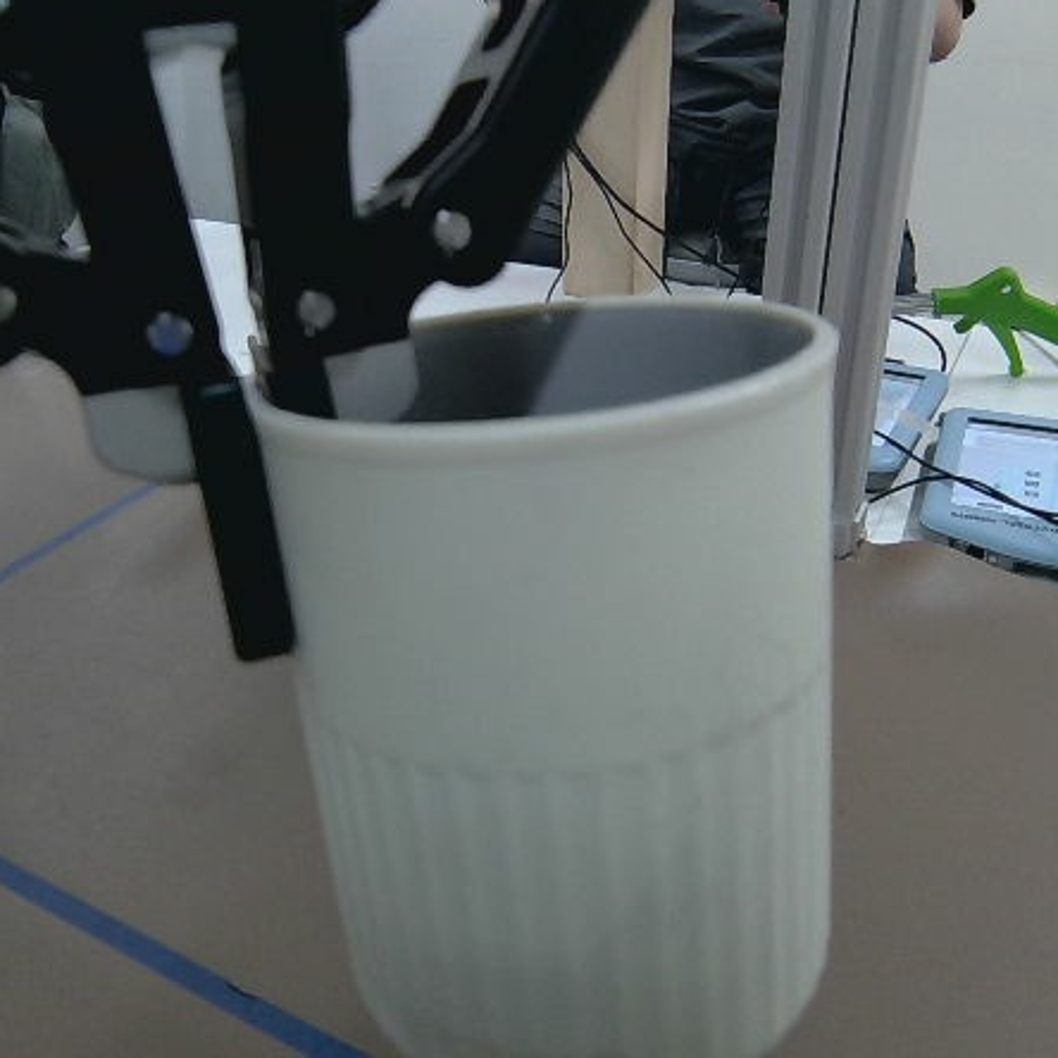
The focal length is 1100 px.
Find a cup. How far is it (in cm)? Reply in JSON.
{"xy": [556, 570], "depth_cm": 13.5}
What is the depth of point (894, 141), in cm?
51.2
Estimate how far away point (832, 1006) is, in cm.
37.9
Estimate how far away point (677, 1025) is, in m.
0.16
